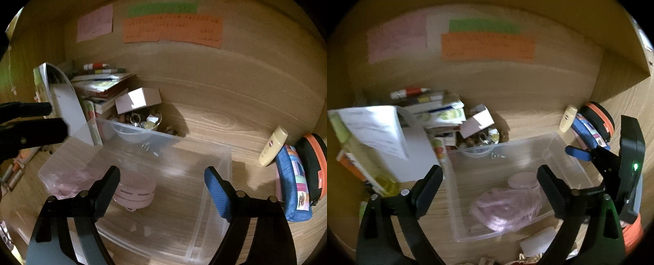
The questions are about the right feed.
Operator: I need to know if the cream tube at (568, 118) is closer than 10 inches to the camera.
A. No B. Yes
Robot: A. No
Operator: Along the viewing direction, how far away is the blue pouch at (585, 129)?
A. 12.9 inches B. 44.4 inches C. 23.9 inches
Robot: A. 12.9 inches
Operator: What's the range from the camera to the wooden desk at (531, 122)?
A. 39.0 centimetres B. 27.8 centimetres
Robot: A. 39.0 centimetres
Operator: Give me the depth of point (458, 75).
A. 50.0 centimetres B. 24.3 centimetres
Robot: B. 24.3 centimetres
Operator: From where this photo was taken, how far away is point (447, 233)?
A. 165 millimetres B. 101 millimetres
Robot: A. 165 millimetres
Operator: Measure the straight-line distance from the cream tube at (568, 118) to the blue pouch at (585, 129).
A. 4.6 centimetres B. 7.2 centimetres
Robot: B. 7.2 centimetres
